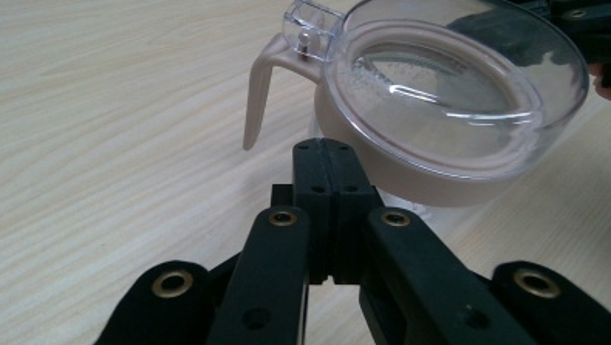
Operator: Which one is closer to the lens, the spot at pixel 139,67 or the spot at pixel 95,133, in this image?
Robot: spot at pixel 95,133
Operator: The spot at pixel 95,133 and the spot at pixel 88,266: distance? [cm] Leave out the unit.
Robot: 8.4
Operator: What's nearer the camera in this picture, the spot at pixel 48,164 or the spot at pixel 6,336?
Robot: spot at pixel 6,336
